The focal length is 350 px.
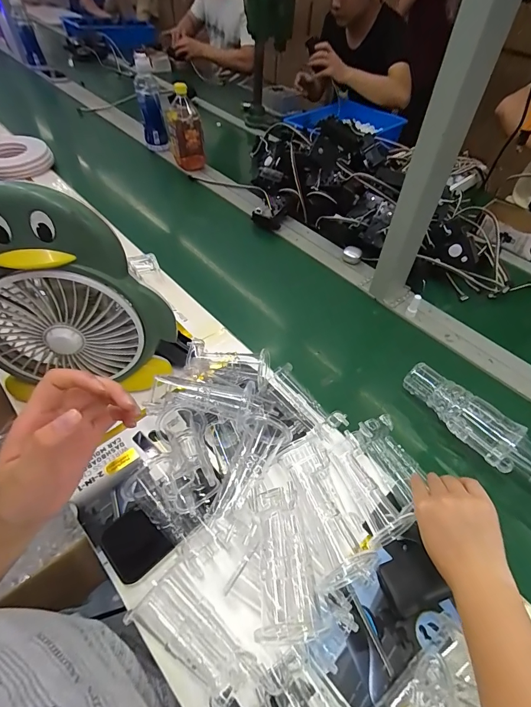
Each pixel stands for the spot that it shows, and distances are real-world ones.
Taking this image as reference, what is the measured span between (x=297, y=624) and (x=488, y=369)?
54.4 cm

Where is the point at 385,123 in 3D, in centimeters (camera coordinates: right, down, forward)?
(45.8, -86.4, 130.6)

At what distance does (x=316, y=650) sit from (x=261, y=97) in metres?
1.564

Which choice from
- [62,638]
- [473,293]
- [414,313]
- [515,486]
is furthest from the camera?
[473,293]

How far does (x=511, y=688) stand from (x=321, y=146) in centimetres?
101.9

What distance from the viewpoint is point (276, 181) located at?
3.101 ft

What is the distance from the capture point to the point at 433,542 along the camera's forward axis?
34.3 cm

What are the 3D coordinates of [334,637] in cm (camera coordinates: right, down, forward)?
(7.1, 28.5, 34.8)

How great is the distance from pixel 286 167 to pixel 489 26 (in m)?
0.586

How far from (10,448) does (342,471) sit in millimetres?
372

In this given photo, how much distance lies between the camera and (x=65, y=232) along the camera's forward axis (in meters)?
0.413

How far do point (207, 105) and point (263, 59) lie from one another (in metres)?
0.352

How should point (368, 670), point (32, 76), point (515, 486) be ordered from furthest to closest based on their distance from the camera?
point (32, 76) → point (515, 486) → point (368, 670)

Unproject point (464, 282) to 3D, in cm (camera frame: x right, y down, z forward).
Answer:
(45.9, -16.3, 78.0)

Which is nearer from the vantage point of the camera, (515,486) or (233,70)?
(515,486)

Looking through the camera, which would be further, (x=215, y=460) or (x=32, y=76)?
(x=32, y=76)

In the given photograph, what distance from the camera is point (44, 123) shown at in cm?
177.1

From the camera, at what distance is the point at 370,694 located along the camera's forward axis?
0.348m

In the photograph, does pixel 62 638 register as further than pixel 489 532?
No

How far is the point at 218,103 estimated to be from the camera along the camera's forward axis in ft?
5.474

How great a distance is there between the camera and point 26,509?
263 millimetres

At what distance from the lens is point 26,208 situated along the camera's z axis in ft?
1.279

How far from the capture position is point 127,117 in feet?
4.688
